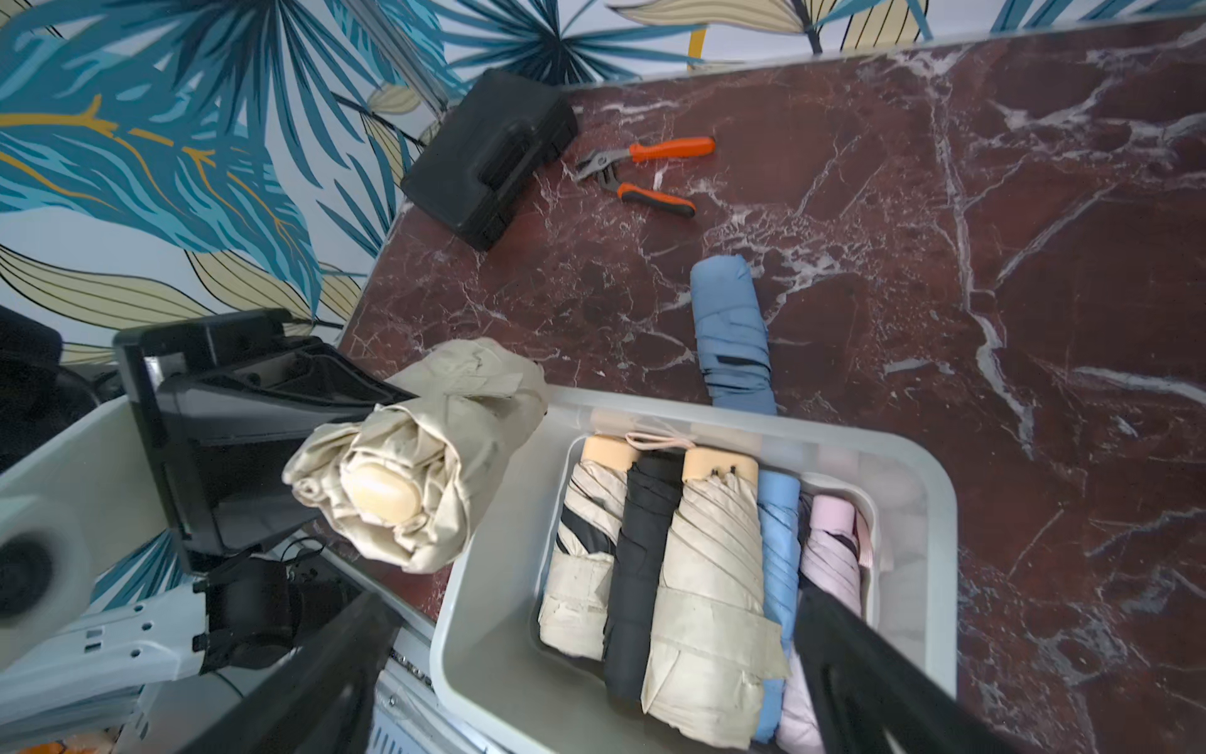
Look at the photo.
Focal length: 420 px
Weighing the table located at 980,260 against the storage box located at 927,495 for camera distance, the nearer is the storage box.
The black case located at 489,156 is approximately 234mm in width.
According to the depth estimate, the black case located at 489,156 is 592mm from the camera.
